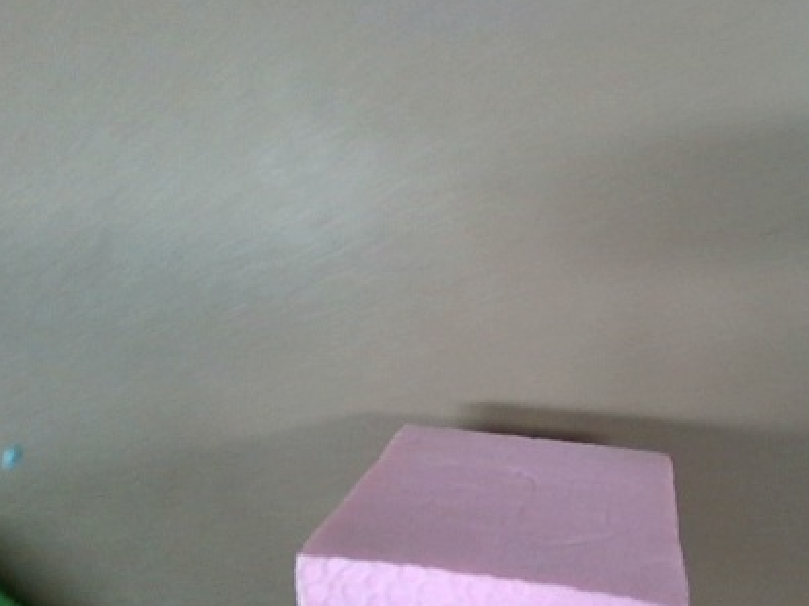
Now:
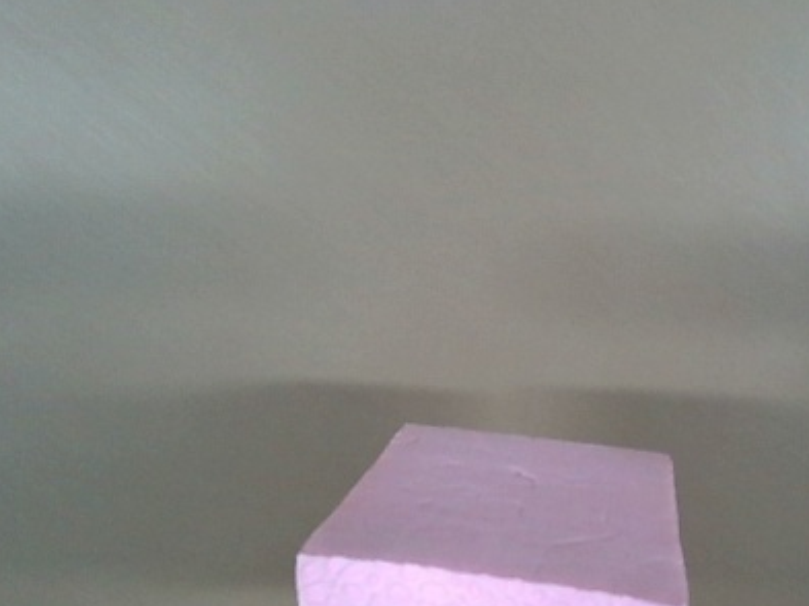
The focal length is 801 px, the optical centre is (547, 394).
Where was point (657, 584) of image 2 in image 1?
moved
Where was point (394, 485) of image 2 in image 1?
moved
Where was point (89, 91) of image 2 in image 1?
out of view
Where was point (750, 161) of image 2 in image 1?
out of view
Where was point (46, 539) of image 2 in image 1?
out of view
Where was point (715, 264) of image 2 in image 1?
out of view
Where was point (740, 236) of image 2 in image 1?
out of view
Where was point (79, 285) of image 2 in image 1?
out of view
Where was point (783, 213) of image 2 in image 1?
out of view
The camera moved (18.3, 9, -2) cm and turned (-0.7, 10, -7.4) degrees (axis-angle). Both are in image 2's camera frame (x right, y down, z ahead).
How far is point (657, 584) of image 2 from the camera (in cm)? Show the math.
In image 1: it moved, so can't triangulate
Depth by eye: about 12.4 cm
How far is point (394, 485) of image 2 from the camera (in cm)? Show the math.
In image 1: it moved, so can't triangulate
Depth by eye: about 14.8 cm
